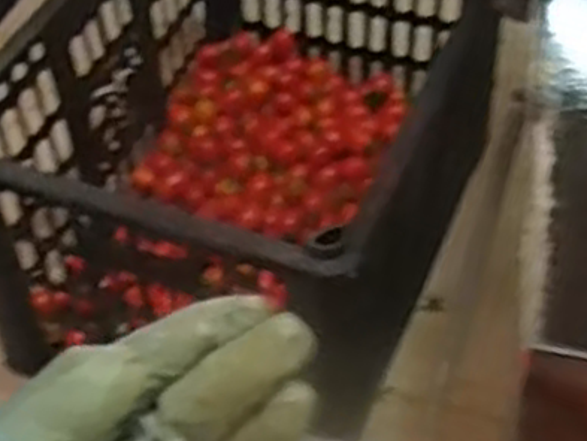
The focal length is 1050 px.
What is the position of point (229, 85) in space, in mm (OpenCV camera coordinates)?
(-68, -142, 1113)

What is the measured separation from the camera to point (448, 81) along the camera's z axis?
767 mm

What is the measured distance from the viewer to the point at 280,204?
102.2 cm

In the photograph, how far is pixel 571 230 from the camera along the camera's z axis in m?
0.511

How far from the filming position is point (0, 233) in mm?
846

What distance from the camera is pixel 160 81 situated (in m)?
1.072

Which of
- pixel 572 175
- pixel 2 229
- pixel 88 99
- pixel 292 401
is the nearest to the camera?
pixel 292 401

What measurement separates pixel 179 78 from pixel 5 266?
0.339 meters

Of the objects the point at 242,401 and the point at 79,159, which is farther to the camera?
the point at 79,159

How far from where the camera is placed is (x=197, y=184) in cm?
104.3

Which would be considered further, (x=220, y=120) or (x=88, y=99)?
(x=220, y=120)

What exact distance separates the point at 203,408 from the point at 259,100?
0.840 meters

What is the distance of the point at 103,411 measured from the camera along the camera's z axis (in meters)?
0.260

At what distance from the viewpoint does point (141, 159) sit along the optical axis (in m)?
1.062

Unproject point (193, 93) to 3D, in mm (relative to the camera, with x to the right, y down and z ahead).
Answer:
(-106, -134, 1106)

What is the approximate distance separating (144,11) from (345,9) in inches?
8.56

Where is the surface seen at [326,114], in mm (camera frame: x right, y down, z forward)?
(34, -109, 1088)

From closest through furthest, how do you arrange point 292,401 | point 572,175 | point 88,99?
point 292,401, point 572,175, point 88,99

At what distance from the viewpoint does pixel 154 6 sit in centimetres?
102.2

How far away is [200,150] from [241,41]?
15.4 centimetres

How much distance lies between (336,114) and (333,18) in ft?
0.342

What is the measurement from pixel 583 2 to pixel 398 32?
55.1 centimetres

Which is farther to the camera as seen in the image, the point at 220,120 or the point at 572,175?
the point at 220,120
